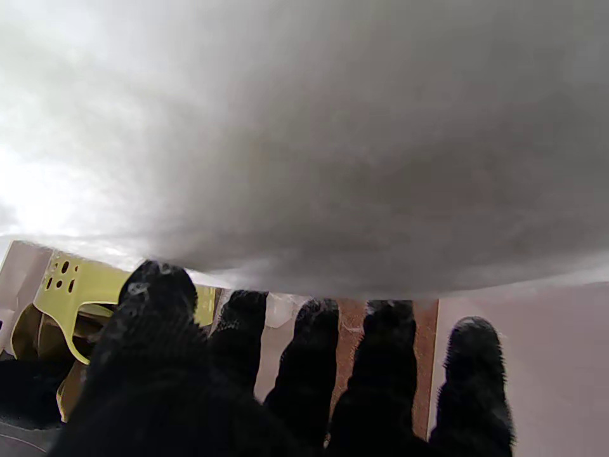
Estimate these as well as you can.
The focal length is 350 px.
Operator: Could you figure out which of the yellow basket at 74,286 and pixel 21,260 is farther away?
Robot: Pixel 21,260 sits farther back.
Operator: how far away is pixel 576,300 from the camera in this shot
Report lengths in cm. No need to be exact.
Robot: Roughly 38 cm from the viewpoint.
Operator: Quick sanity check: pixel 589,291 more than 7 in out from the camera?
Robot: Yes
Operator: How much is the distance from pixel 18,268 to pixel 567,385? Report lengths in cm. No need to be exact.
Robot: They're about 108 cm apart.
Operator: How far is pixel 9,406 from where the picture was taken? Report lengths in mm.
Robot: Roughly 304 mm from the viewpoint.
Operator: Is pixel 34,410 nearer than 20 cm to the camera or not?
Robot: No
